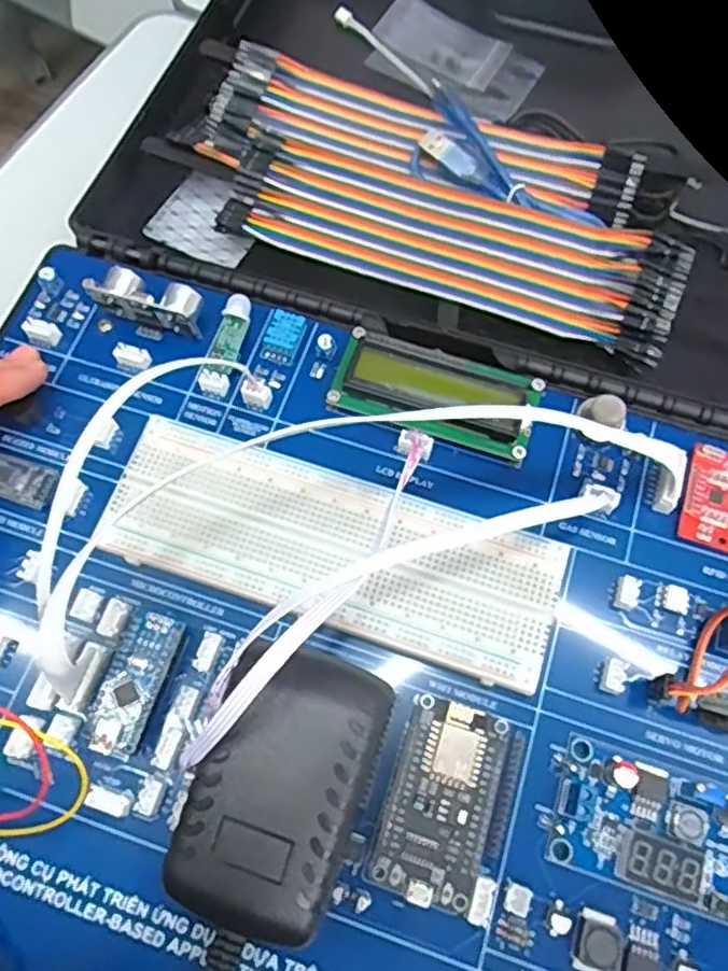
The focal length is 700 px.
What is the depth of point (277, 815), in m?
0.197
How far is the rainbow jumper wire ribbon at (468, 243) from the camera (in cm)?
33.4
